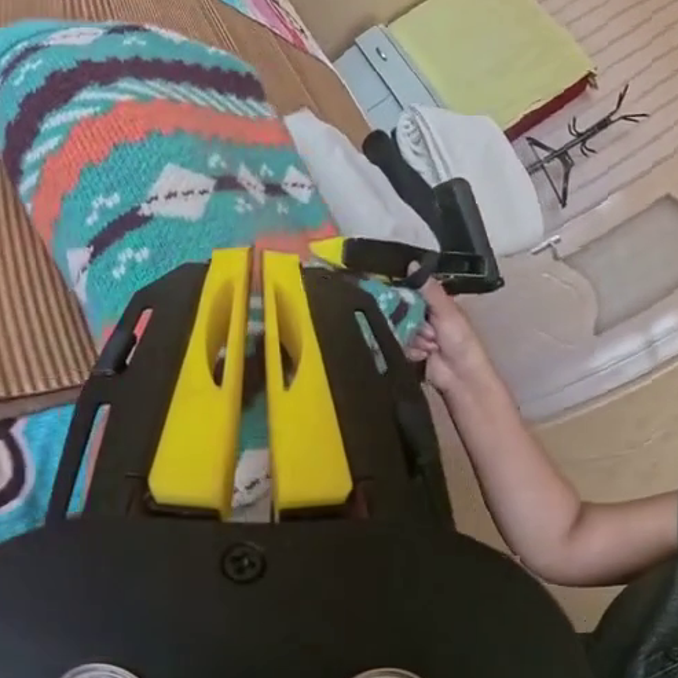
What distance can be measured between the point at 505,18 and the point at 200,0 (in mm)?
2409

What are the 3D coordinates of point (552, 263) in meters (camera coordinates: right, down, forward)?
(1.566, -0.477, 2.603)

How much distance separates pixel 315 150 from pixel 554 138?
8.208 feet

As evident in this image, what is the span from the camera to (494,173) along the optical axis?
3.192 ft

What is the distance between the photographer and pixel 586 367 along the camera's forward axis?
2.615m

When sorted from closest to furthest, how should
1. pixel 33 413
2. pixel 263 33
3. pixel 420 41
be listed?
1. pixel 33 413
2. pixel 263 33
3. pixel 420 41

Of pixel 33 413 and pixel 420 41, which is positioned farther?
pixel 420 41

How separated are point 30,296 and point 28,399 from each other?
0.253 feet

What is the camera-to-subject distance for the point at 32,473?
20.0 cm

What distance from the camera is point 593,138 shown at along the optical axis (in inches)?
87.41

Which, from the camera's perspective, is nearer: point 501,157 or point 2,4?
point 2,4

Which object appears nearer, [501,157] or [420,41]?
[501,157]

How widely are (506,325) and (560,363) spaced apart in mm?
509

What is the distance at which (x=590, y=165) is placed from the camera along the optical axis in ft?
7.545

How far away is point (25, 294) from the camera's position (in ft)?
0.723

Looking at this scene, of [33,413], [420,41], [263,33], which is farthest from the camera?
[420,41]

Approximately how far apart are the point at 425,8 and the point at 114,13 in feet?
9.023

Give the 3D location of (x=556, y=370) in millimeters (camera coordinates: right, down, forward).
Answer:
(1625, 287, 2727)

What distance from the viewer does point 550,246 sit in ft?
8.447

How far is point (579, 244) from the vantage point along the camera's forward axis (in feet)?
8.164

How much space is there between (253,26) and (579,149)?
245.6 cm

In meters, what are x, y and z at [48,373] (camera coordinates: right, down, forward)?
(-0.199, 0.033, 0.223)

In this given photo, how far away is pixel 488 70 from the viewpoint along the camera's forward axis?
2148 mm
